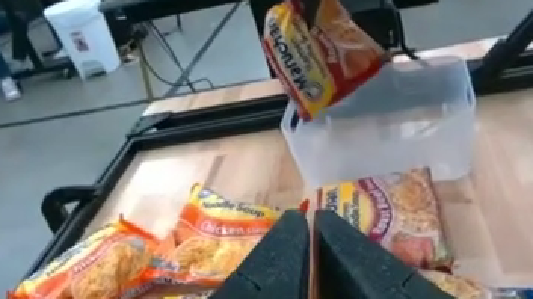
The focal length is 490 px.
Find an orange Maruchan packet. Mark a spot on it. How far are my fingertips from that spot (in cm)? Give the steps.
Where the fingertips would meet: at (310, 230), depth ≈ 11.0 cm
Orange Maruchan packet: at (323, 56), depth ≈ 49.1 cm
Ahead = object depth − fingertip depth = 49.1 − 11.0 = 38.1 cm
Right of the fingertips ≈ 4.9 cm
Down from the fingertips ≈ -10.8 cm
Distance = √(ahead² + right² + down²) = √(38.1² + 4.9² + (-10.8)²) = 39.9 cm
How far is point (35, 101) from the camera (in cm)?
386.2
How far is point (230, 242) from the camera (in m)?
0.44
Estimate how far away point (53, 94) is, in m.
3.89
